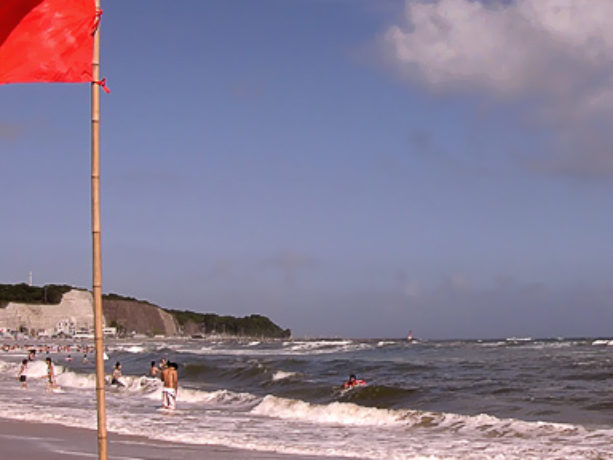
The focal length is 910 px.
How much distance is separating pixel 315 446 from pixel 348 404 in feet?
23.3

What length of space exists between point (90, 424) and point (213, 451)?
599 cm

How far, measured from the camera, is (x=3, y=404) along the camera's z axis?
86.6ft

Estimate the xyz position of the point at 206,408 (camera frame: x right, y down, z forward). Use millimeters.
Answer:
(-2899, 5258, 27712)

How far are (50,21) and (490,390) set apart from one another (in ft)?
77.9

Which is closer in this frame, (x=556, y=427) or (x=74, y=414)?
(x=556, y=427)

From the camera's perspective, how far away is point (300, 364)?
52.4 m

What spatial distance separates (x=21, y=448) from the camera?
14.8 meters

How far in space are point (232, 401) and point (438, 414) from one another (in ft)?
32.2

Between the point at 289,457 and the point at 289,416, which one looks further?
the point at 289,416

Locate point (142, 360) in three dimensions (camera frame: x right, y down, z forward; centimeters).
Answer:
(-1087, 871, 6319)

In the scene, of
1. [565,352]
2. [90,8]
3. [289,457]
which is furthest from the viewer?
[565,352]

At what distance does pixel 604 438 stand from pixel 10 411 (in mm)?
15020

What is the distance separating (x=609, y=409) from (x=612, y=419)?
196 cm

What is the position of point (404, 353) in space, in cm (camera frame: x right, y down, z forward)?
(800, 998, 7365)

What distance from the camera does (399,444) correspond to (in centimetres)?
1718

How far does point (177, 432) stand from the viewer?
1963 cm

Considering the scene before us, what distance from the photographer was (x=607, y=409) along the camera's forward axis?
70.2 ft

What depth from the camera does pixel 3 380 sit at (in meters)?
41.8

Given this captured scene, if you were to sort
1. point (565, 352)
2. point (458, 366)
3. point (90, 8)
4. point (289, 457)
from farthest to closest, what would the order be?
point (565, 352) → point (458, 366) → point (289, 457) → point (90, 8)

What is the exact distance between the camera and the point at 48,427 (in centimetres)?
1992

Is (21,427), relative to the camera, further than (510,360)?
No

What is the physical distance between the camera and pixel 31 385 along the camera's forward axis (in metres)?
38.2
